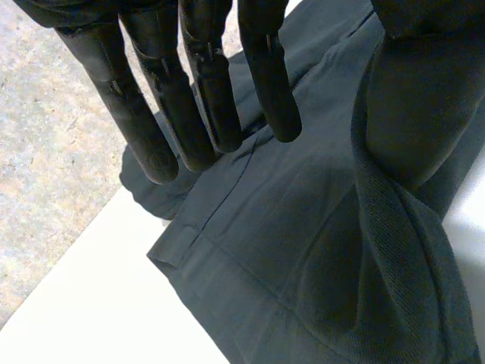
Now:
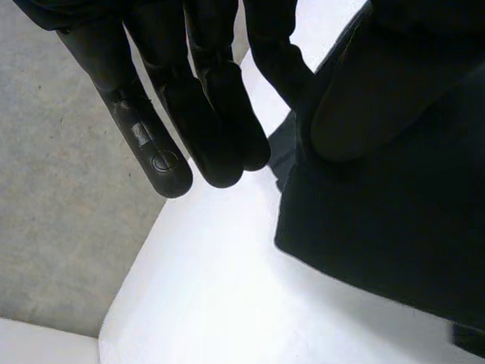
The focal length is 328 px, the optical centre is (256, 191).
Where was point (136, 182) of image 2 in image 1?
[79, 170]
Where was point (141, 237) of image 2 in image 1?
[72, 235]
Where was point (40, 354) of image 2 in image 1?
out of view
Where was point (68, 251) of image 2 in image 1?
out of view
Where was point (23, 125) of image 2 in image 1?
out of view
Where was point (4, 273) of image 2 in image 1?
out of view
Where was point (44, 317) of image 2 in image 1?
out of view
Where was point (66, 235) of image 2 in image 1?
out of view
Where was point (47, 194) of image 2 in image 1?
out of view
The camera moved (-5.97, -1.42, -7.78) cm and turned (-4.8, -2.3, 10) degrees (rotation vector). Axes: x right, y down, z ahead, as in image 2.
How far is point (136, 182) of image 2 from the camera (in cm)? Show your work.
Match in image 1: (79, 170)
Lens distortion: small
Without the rotation = (79, 170) rotated by (4.8, 2.3, -10) degrees = (91, 173)
Shift in x = 91 - 136 = -45 px
Pixels from centre = 91 - 256 = -165 px
Depth = (focal length × move right - pixels from centre × move ahead) / shift = (328 × (-5.97) - (-165) × (-7.78)) / (-45) = (-1958.16 - 1283.7) / (-45) = -3241.86 / (-45) = 72.0 cm
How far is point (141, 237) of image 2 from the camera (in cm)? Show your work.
Match in image 1: (72, 235)
Lens distortion: small
Without the rotation = (72, 235) rotated by (4.8, 2.3, -10) degrees = (99, 236)
Shift in x = 99 - 141 = -42 px
Pixels from centre = 99 - 256 = -157 px
Depth = (focal length × move right - pixels from centre × move ahead) / shift = (328 × (-5.97) - (-157) × (-7.78)) / (-42) = (-1958.16 - 1221.46) / (-42) = -3179.62 / (-42) = 75.7 cm
